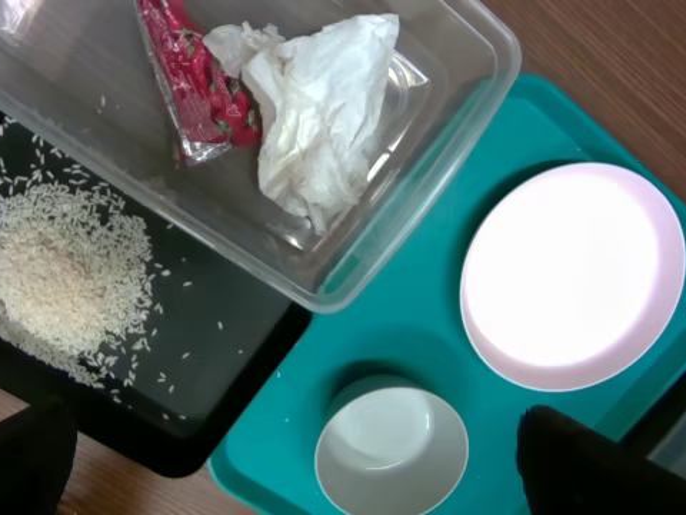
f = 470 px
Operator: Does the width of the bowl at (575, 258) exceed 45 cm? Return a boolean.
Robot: False
